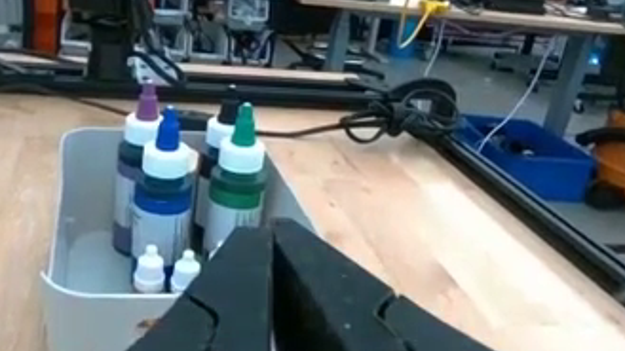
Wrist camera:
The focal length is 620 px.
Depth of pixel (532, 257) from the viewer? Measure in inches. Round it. Maybe 21 in.
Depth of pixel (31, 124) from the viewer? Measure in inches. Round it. Maybe 23 in.
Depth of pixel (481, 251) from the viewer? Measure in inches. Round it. Maybe 20 in.
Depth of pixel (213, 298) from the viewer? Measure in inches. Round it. Maybe 3 in.
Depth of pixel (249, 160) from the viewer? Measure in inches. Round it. Maybe 14 in.
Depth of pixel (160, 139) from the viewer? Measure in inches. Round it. Maybe 14 in.
